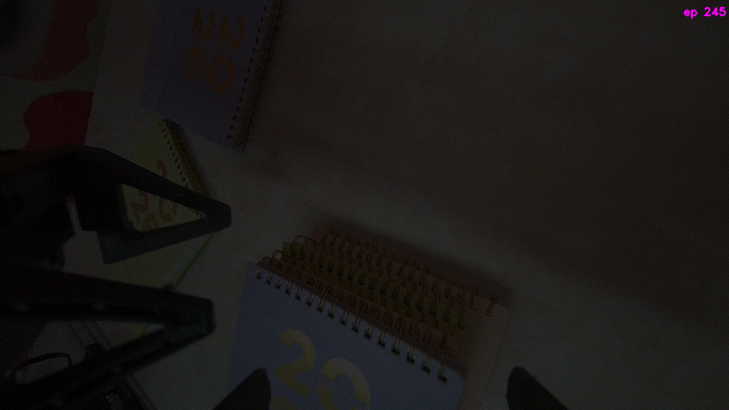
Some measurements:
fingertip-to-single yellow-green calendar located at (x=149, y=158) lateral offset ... left 27.8 cm
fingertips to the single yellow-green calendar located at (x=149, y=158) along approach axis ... 25.1 cm
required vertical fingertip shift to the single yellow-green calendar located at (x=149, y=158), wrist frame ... up 2.1 cm
